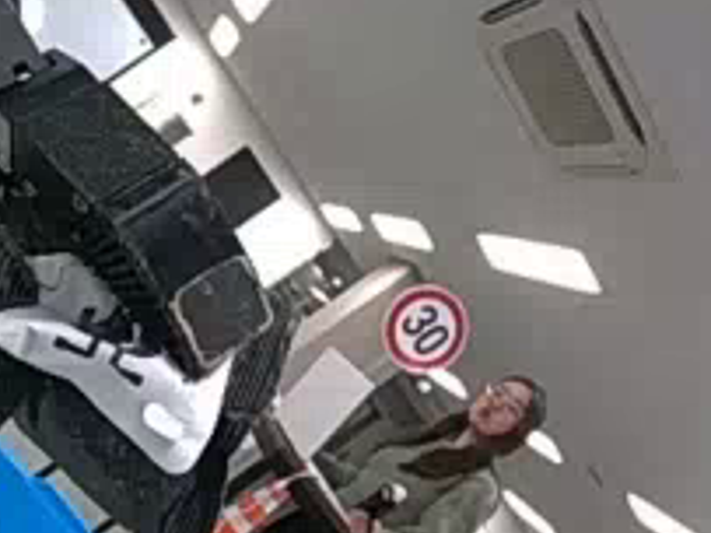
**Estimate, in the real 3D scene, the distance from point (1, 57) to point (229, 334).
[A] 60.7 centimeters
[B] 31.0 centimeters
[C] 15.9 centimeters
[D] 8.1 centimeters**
D

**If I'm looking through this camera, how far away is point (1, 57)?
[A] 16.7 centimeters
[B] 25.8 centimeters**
A

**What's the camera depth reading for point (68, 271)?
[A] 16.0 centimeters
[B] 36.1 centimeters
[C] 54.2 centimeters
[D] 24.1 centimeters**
A

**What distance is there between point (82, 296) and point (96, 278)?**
0.5 centimeters

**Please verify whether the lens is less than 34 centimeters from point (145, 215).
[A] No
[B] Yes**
B

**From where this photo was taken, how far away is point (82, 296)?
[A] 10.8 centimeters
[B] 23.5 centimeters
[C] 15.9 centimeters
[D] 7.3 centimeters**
C

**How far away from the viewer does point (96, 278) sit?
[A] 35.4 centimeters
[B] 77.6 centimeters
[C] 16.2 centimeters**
C

